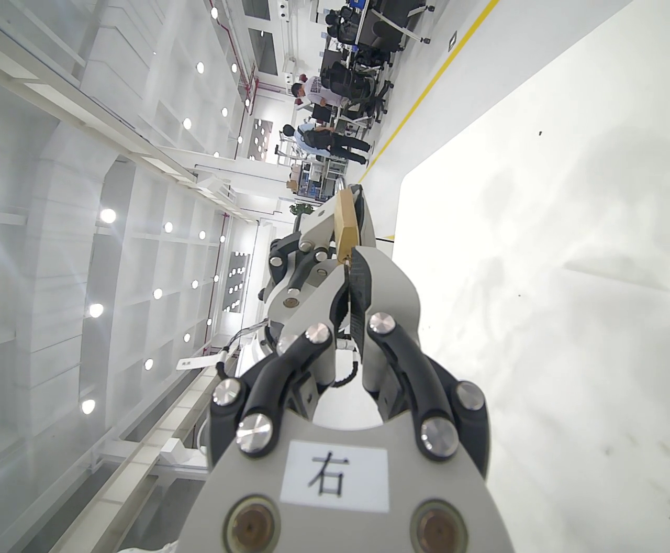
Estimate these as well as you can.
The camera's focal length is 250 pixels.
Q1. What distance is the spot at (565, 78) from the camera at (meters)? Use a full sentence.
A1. The distance between the lens and the spot at (565, 78) is 0.26 m.

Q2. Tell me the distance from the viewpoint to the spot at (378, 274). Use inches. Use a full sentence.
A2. In camera coordinates, the spot at (378, 274) has a depth of 5 in.

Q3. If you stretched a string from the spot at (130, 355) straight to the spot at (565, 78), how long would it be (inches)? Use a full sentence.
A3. The distance separating the spot at (130, 355) and the spot at (565, 78) is roughly 275 in.

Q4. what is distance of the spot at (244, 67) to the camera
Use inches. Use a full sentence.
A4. The spot at (244, 67) appears at a camera distance of 264 in.

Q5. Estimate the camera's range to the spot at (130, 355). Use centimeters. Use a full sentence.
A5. The distance between the lens and the spot at (130, 355) is 496 cm.

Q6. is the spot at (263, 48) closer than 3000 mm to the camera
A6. nope

